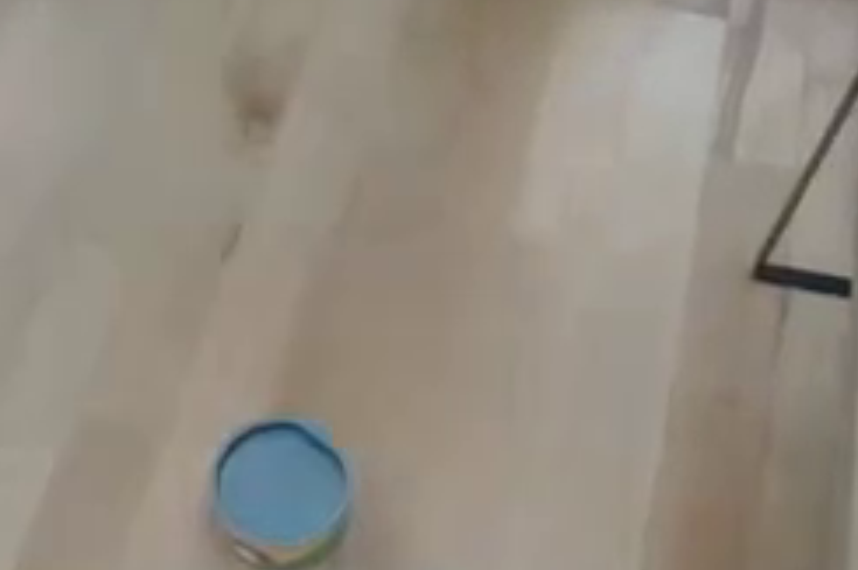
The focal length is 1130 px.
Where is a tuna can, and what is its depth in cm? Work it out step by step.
Position in the image: (281, 463)
Edges: (283, 421), (283, 568)
Apparent size = 568 - 421 = 147 px
Actual size: about 7.0 cm
Depth = focal length * actual size / apparent size = 1130 * 7.0 / 147 = 53.8 cm
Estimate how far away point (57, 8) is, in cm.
70.7
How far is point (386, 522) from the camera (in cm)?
54.0
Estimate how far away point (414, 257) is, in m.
0.608
